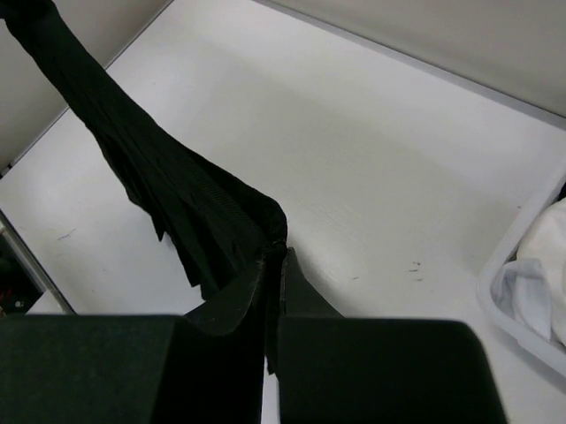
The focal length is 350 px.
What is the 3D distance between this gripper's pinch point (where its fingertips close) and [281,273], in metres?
0.04

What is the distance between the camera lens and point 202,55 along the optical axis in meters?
0.75

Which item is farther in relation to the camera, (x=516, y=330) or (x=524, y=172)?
(x=524, y=172)

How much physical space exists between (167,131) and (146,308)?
344 millimetres

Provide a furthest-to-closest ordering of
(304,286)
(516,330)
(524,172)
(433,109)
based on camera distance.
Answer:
(433,109)
(524,172)
(516,330)
(304,286)

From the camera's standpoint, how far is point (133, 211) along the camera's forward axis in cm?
63.9

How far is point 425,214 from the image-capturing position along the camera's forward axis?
50.7cm

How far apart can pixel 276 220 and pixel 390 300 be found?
1.226 feet

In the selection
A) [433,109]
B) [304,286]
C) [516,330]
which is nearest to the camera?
[304,286]

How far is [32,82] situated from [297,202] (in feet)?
2.21

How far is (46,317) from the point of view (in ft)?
0.11

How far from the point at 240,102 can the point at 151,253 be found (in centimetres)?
32.7

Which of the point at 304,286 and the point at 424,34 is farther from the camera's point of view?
the point at 424,34

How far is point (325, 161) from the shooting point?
579 mm

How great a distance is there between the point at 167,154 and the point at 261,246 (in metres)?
0.09

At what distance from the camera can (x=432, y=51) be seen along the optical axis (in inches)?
23.15

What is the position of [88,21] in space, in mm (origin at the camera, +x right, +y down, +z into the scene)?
(-460, -428, 781)

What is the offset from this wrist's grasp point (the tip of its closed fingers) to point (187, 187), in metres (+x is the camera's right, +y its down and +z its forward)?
(-0.048, -0.031, 0.033)

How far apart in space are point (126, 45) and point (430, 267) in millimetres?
858

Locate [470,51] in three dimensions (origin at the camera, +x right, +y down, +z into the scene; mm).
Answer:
(280, -246, 535)

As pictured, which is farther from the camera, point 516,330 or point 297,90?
point 297,90

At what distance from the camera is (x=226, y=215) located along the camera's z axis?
16.1 centimetres

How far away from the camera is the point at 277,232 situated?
5.90 inches

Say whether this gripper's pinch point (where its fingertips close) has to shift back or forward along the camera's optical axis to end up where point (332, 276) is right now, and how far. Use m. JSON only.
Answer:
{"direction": "forward", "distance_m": 0.358}

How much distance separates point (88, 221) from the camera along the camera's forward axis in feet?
2.16

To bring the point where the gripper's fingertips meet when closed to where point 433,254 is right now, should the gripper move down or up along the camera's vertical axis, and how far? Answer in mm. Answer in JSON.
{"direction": "down", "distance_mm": 44}

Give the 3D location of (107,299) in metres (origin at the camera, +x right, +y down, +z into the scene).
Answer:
(-0.313, 0.153, 0.588)
